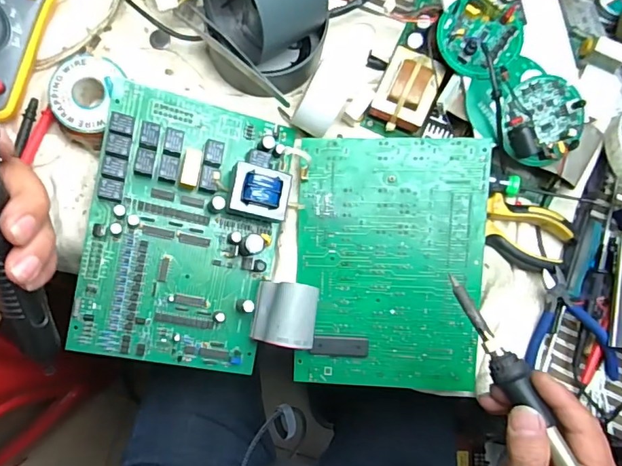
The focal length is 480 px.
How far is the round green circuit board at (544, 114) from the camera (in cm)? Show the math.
Opposite edges: (544, 73), (544, 166)
Real span ≈ 7.9 cm
Span in the image = 166 − 73 = 93 px
Distance from the camera = focal length × real span ÷ span in the image = 480 × 7.9 ÷ 93 = 40.8 cm
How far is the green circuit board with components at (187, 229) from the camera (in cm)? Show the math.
Opposite edges: (202, 102), (161, 364)
Real span ≈ 22.3 cm
Span in the image = √((202 − 161)² + (364 − 102)²) = 265 px
Distance from the camera = focal length × real span ÷ span in the image = 480 × 22.3 ÷ 265 = 40.4 cm
